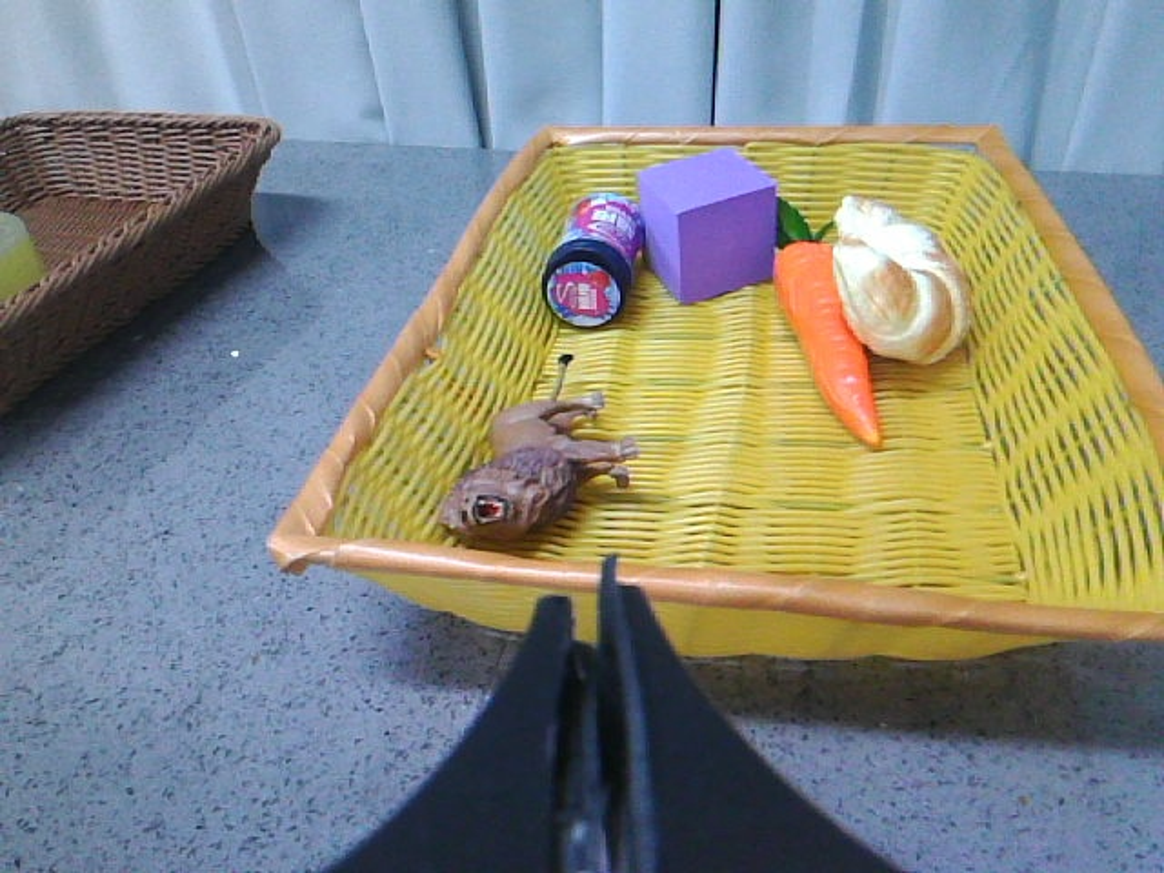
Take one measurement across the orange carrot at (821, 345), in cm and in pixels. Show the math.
True size ~ 2.4 cm
Endpoints: (804, 351), (853, 335)
Apparent size = sqrt((853 - 804)**2 + (351 - 335)**2) = 52 px
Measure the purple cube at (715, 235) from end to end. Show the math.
True size ~ 7.8 cm
Endpoints: (696, 158), (729, 290)
Apparent size = sqrt((729 - 696)**2 + (290 - 158)**2) = 136 px
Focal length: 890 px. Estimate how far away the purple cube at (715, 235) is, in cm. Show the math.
Depth = focal length * true size / apparent size = 890 * 7.8 / 136 = 51.0 cm
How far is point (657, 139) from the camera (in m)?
0.55
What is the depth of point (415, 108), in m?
0.75
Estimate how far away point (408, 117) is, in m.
0.76
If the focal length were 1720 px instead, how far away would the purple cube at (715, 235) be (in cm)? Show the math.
Depth = focal length * true size / apparent size = 1720 * 7.8 / 136 = 98.6 cm
